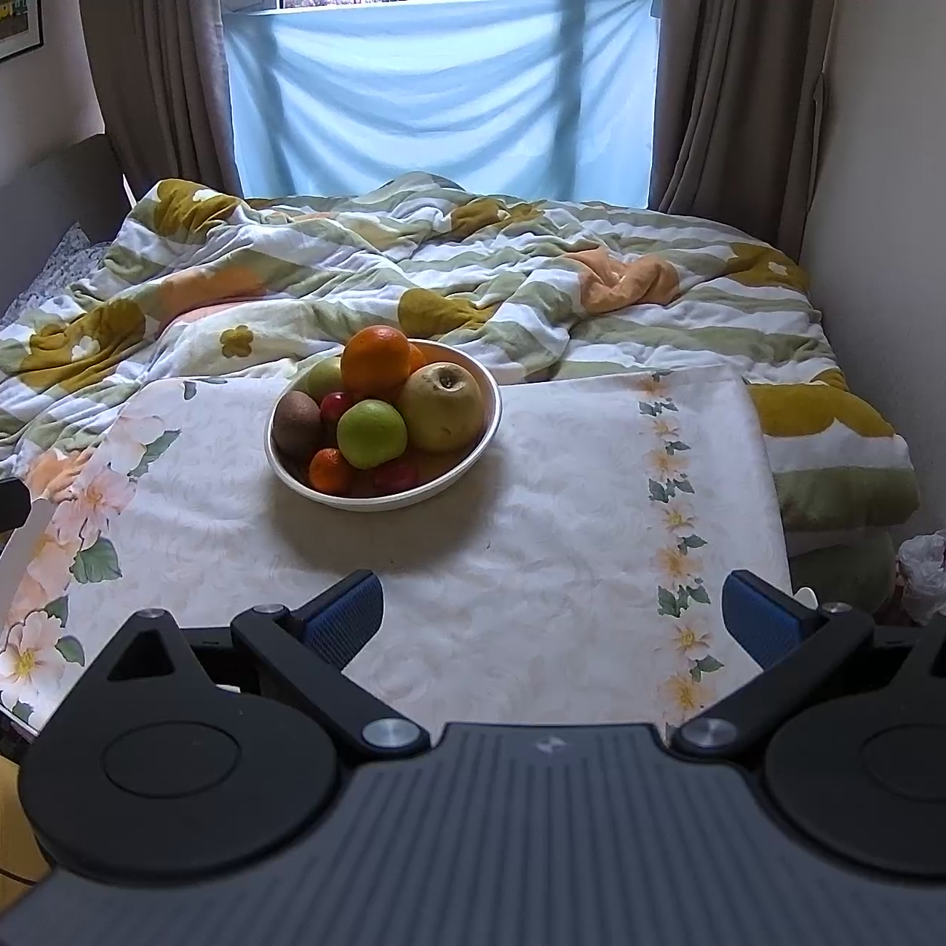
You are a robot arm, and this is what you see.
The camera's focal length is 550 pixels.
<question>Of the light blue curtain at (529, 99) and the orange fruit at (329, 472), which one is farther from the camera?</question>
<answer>the light blue curtain</answer>
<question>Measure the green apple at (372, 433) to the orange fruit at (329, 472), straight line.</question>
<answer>approx. 4.6cm</answer>
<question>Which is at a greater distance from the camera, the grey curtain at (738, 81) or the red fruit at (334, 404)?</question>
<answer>the grey curtain</answer>
